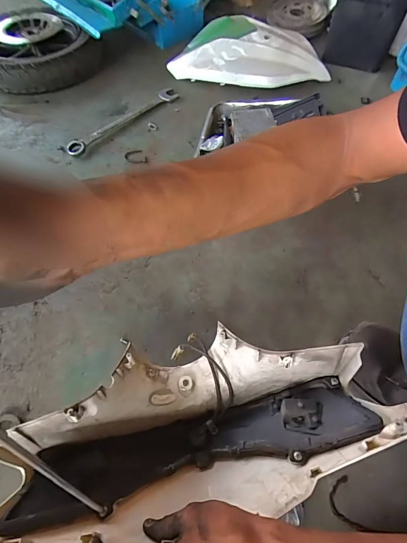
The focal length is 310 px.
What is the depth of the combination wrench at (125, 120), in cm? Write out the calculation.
Edges: (67, 153), (176, 92)
True size parallel to the image plane ≈ 37.5 cm
Size in the image = √((176 - 67)² + (153 - 92)²) = 125 px
Depth = focal length · true size / size in the image = 310 · 37.5 / 125 = 93.0 cm
